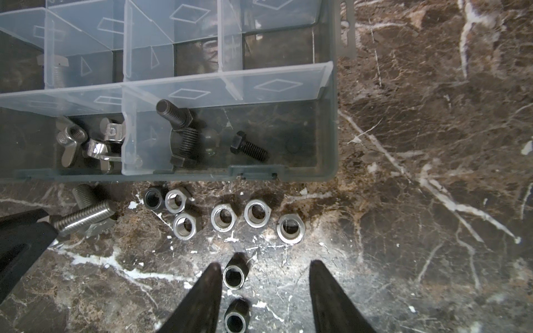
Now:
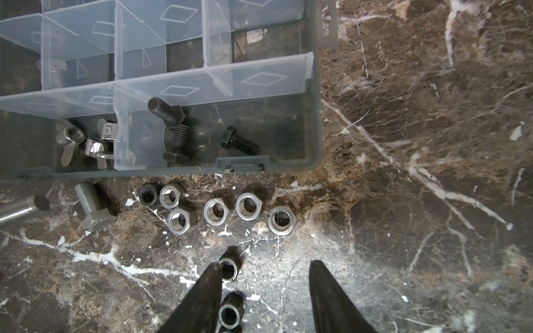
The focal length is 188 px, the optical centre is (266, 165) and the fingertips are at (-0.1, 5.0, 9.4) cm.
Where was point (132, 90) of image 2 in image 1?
[140, 92]
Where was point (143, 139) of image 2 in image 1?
[149, 142]
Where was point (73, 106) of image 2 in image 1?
[75, 105]
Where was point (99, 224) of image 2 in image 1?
[99, 228]
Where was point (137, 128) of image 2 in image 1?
[143, 130]
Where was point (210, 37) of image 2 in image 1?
[224, 42]
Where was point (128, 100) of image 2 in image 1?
[137, 102]
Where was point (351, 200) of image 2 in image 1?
[361, 210]
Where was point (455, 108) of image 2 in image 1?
[468, 120]
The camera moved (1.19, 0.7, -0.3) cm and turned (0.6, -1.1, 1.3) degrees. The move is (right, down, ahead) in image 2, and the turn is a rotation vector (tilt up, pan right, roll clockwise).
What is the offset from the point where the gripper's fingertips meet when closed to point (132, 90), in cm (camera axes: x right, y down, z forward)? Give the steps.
In image 1: (140, 92)
Lens distortion: small
Corrected for the turn = (140, 92) rotated by (-0.6, 1.1, -1.3) degrees = (144, 98)
Shift in x = 144 - 132 = 12 px
Pixels from centre = 144 - 266 = -122 px
Depth = (focal length * move right - pixels from centre * move ahead) / shift = (188 * 1.19 - (-122) * (-0.3)) / 12 = (223.72 - 36.6) / 12 = 187.12 / 12 = 15.6 cm
Right of the camera ~ -11.2 cm
Down from the camera ~ -5.8 cm
Offset = (right, down, depth) - fingertips = (-11.2, -5.8, 15.6) - (-0.1, 5.0, 9.4) = (-11.1, -10.8, 6.2) cm
Would closing now pinch that exact spot? no
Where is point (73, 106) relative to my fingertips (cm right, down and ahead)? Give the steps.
In image 1: (75, 105)
Lens distortion: small
Corrected for the turn = (75, 105) rotated by (-0.6, 1.1, -1.3) degrees = (82, 112)
Shift in x = 82 - 73 = 9 px, too small to triangulate
Estimated depth ~ 18.2 cm
Right of the camera ~ -18.8 cm
Down from the camera ~ -5.3 cm
Offset = (right, down, depth) - fingertips = (-18.8, -5.3, 18.2) - (-0.1, 5.0, 9.4) = (-18.7, -10.3, 8.8) cm
Would closing now pinch that exact spot? no
